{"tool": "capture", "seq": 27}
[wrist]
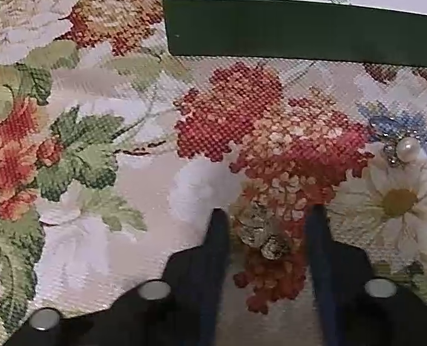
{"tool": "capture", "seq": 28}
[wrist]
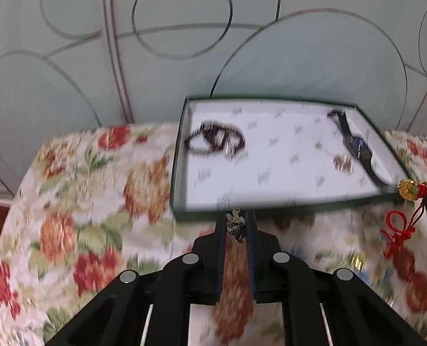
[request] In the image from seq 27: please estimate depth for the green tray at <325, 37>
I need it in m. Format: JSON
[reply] {"value_m": 0.161}
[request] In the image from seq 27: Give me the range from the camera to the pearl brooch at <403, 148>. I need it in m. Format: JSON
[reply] {"value_m": 0.135}
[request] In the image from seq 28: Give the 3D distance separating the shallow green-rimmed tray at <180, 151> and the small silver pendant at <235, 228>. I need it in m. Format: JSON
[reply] {"value_m": 0.139}
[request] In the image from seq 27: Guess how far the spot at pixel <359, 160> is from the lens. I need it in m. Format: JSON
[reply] {"value_m": 0.145}
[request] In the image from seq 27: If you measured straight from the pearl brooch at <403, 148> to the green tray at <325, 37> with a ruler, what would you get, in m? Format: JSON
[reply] {"value_m": 0.066}
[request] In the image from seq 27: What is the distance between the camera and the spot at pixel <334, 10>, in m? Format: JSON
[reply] {"value_m": 0.146}
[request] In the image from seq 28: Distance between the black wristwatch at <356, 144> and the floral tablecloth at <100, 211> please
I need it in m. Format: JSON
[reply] {"value_m": 0.366}
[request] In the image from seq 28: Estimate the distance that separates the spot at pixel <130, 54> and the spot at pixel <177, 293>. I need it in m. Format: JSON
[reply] {"value_m": 0.328}
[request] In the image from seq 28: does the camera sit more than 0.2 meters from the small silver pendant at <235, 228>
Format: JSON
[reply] {"value": false}
